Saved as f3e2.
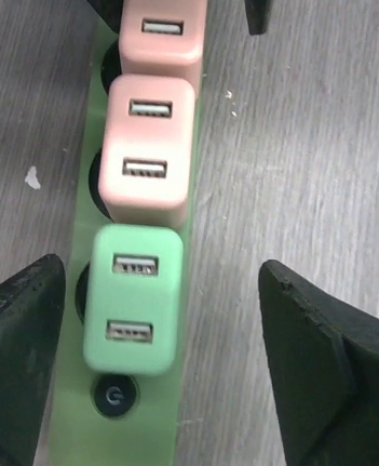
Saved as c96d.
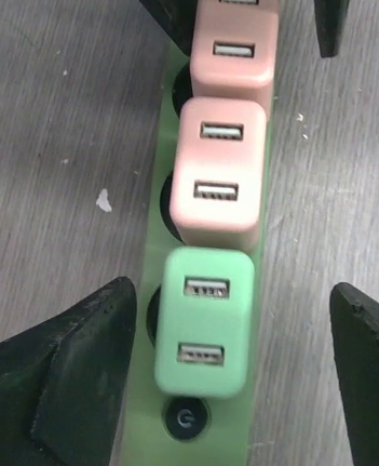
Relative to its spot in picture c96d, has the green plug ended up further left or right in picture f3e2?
Left.
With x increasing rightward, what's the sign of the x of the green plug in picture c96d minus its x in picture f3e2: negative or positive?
Positive.
